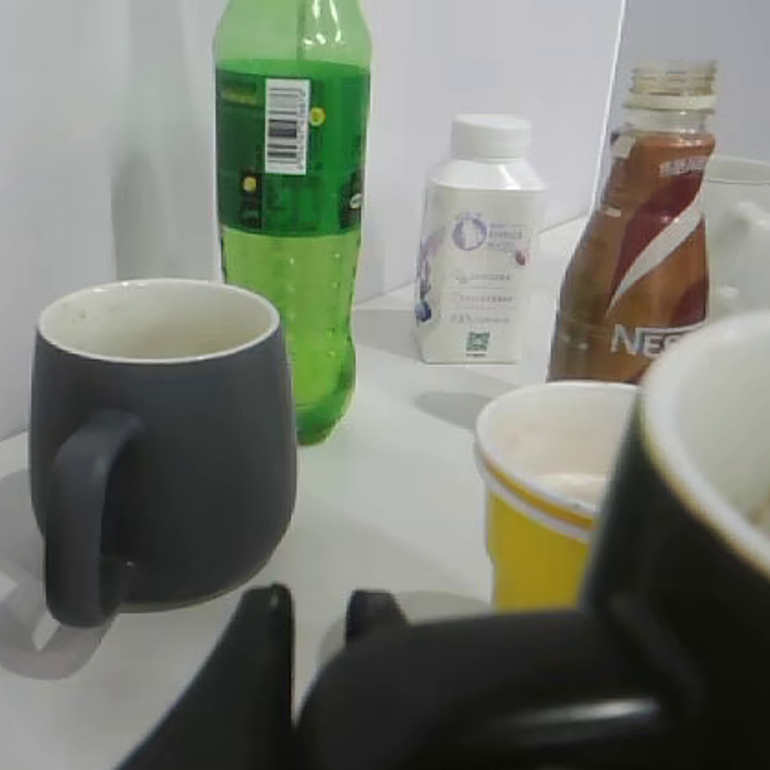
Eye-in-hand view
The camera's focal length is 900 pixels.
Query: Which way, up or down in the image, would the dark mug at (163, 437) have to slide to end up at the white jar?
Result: Up
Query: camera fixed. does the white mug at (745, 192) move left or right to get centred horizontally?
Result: Left
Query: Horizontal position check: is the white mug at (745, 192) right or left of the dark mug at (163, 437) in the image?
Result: Right
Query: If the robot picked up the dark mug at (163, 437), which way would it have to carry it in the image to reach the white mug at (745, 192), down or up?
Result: Up
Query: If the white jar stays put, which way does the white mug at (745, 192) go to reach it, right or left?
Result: Left
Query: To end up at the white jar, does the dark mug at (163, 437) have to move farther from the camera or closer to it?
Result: Farther
